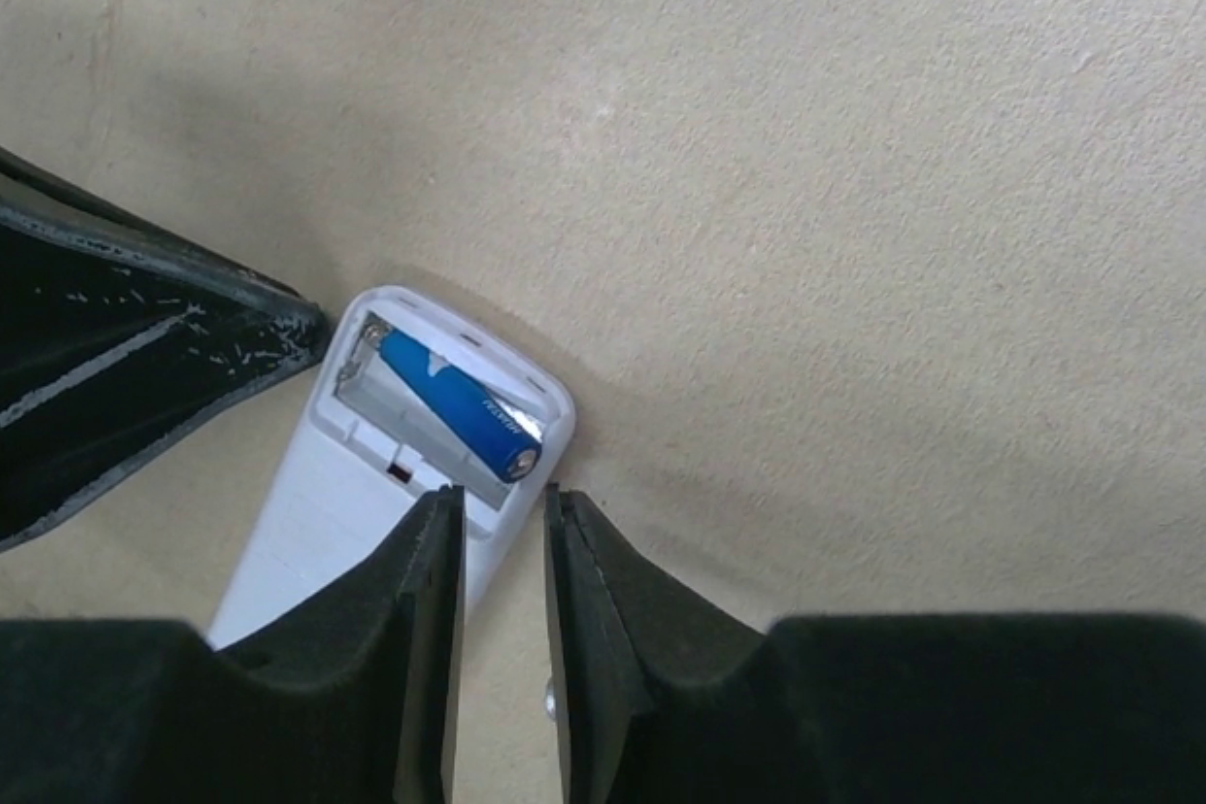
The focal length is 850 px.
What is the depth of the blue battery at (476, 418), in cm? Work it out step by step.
Actual span ≈ 4.2 cm
Endpoints: (384, 329), (529, 470)
Apparent span = √((529 − 384)² + (470 − 329)²) = 202 px
Distance = focal length × actual span ÷ apparent span = 850 × 4.2 ÷ 202 = 17.7 cm
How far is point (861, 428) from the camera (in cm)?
15.7
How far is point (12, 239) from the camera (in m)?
0.136
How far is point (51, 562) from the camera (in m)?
0.249
